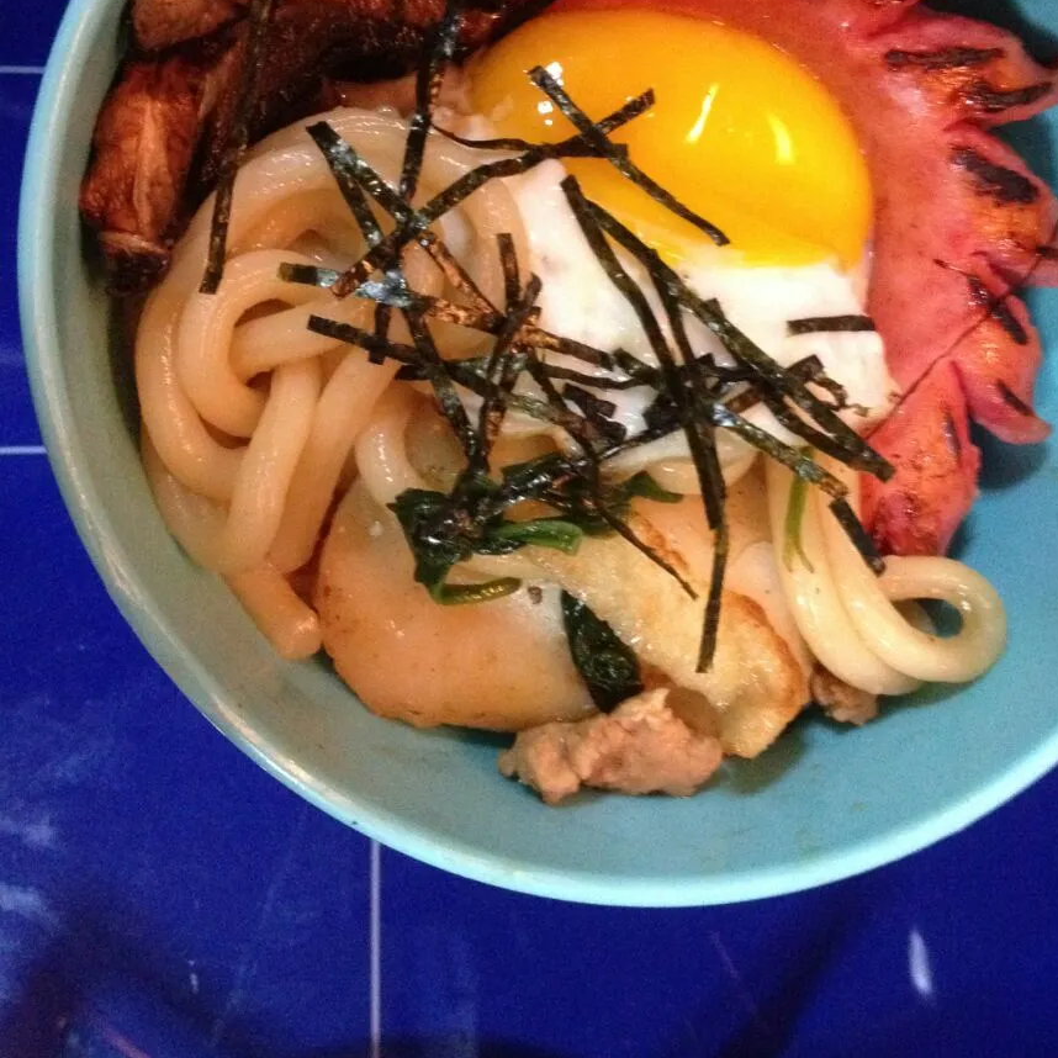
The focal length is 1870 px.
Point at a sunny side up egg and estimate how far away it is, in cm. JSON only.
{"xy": [705, 163], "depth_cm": 22.8}
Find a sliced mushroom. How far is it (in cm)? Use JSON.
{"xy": [204, 94], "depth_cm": 20.8}
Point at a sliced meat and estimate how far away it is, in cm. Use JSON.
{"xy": [909, 151], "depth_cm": 23.5}
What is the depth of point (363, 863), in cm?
25.9
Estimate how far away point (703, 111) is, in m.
0.23
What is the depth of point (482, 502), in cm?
21.7
